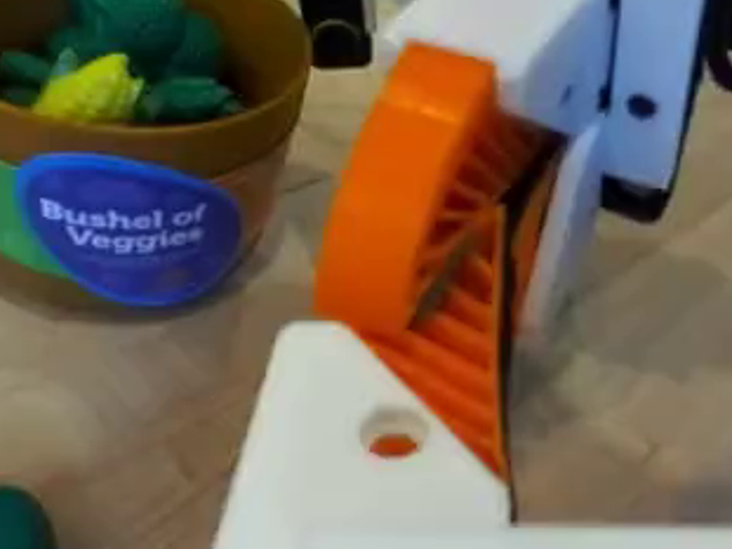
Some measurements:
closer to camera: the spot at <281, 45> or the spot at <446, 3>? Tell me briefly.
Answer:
Going with the spot at <446, 3>.
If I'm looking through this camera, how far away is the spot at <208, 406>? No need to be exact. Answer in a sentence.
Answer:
It's about 334 millimeters away.
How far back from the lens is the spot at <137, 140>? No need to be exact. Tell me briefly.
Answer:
Looks like 280 millimeters.
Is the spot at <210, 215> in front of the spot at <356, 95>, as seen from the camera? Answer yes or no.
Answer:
Yes
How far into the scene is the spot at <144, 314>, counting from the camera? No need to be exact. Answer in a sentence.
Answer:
The depth is 361 millimeters.
